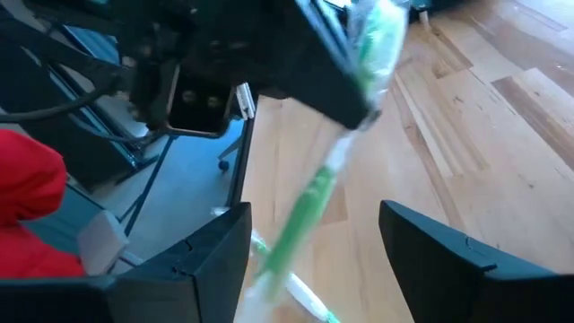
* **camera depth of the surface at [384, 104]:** 37 cm.
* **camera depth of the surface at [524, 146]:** 25 cm.
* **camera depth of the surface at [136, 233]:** 181 cm.
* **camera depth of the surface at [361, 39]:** 11 cm.
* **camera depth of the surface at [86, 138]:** 228 cm.
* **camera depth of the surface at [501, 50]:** 34 cm.
